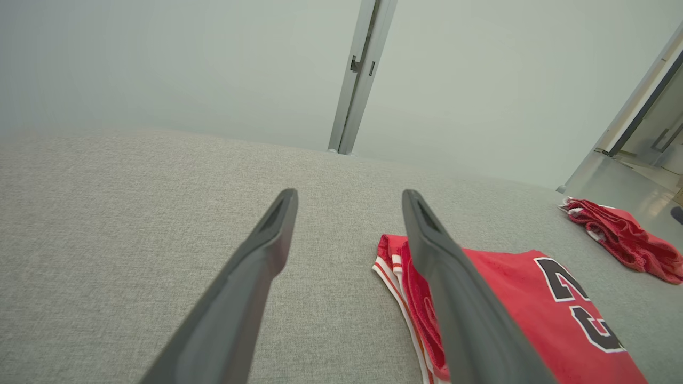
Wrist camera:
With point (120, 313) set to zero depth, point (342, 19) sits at 429 mm.
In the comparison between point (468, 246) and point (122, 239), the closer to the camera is point (122, 239).
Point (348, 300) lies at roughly 217 mm from the camera.
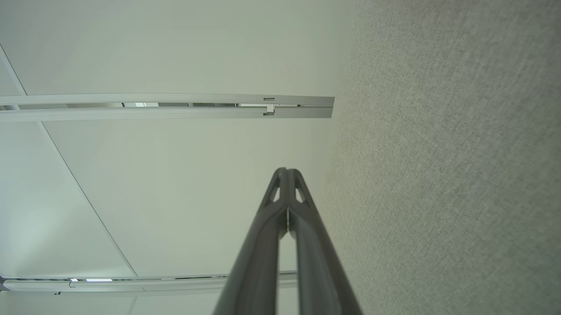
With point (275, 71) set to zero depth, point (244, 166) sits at 133 mm.
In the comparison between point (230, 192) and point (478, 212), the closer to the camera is point (478, 212).
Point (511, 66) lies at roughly 105 mm from the camera.
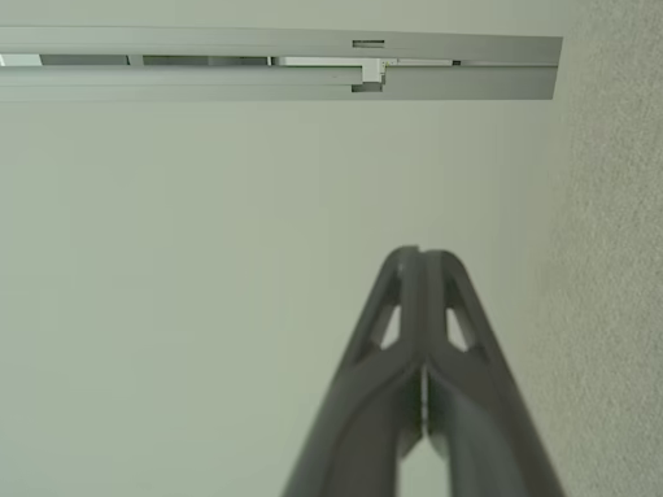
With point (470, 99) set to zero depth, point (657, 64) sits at -413 mm.
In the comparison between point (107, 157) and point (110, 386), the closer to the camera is point (107, 157).
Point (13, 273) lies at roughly 758 mm from the camera.
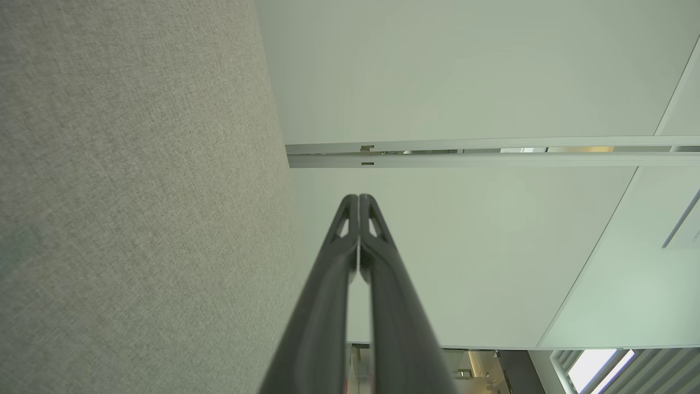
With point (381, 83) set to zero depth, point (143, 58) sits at -475 mm.
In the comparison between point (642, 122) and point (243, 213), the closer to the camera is point (243, 213).
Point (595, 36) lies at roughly 564 mm from the camera.
